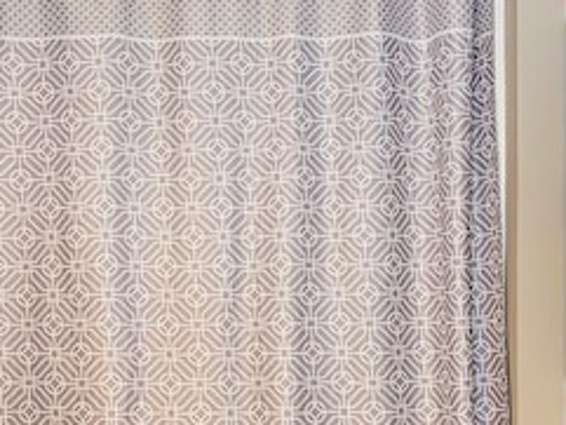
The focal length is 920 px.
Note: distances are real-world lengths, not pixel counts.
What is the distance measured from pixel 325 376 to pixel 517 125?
0.85 metres

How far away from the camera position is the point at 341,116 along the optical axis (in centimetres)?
258

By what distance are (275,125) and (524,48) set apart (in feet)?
2.27

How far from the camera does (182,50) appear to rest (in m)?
2.60

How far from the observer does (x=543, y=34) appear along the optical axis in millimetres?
2468

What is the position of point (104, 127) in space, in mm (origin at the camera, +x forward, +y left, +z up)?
(2572, 491, 229)

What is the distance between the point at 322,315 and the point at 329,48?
0.74 m

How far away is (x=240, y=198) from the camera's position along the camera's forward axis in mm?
2573

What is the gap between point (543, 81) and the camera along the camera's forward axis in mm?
2452

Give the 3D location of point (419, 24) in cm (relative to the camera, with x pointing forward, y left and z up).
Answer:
(261, -38, 52)

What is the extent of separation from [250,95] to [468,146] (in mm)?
618

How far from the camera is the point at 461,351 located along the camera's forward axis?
2.50 meters

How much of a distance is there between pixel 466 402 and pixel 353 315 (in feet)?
1.27

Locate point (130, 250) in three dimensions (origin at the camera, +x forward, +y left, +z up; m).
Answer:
(2.57, 0.42, -0.11)

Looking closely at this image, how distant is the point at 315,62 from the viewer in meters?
2.60

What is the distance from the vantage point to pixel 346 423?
2.52m

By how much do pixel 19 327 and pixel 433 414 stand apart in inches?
45.8

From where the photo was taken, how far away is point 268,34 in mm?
2603
